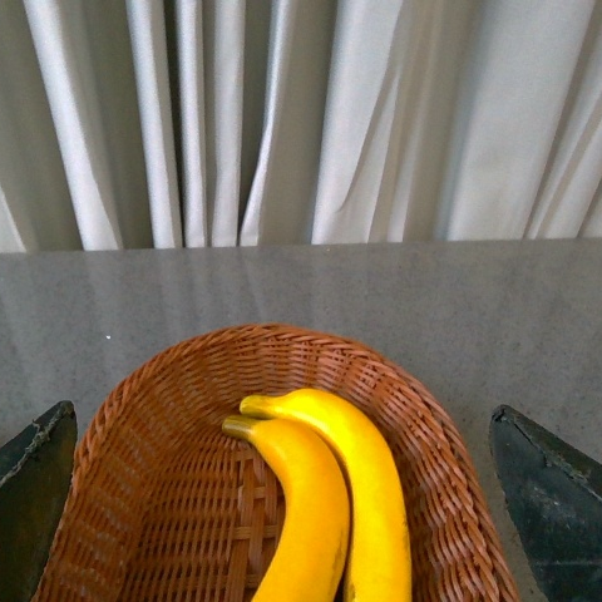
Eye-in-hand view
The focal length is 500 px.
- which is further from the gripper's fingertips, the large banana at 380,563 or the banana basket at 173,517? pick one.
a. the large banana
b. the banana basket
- b
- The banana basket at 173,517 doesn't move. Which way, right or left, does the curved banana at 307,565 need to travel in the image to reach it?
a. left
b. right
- a
